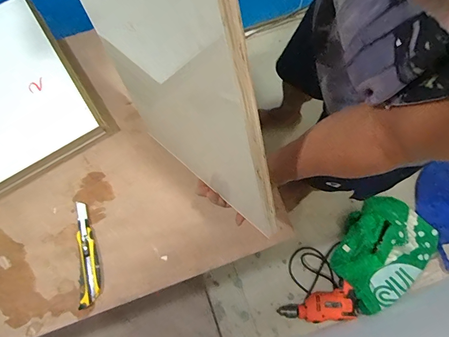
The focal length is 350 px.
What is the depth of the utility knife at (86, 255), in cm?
69.2
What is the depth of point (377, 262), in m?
1.07
